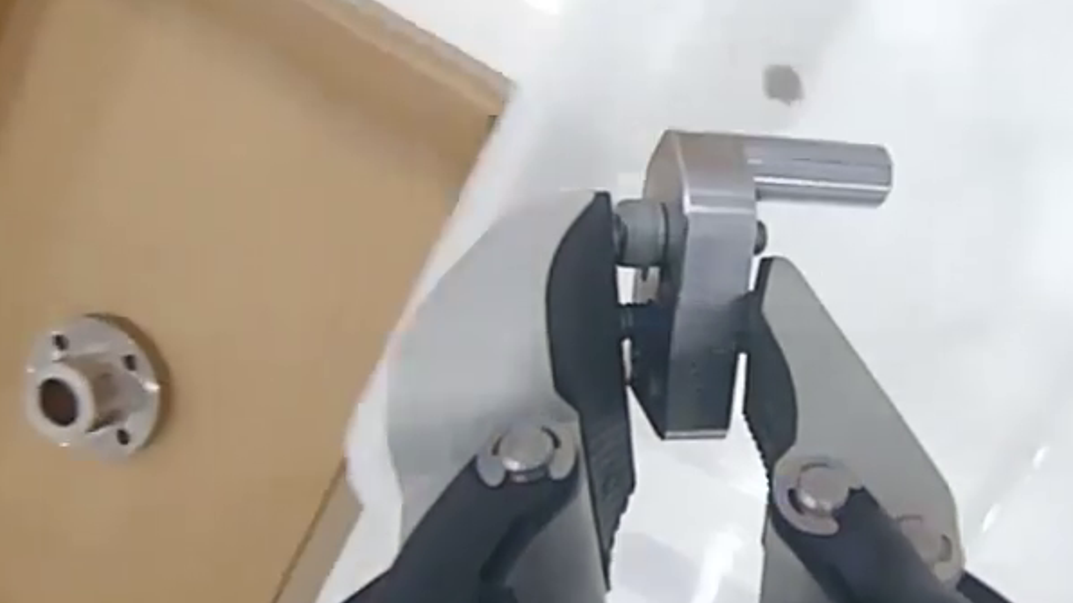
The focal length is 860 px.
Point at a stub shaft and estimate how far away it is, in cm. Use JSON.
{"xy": [739, 207], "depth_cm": 12.6}
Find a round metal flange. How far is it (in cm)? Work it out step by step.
Position in the image: (96, 386)
Endpoints: (24, 387), (164, 387)
Apparent size = 164 - 24 = 140 px
Physical size ~ 5.3 cm
Depth = focal length * physical size / apparent size = 860 * 5.3 / 140 = 32.6 cm
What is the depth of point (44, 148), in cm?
30.5
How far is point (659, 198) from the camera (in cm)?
13.7
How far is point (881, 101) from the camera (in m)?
0.265
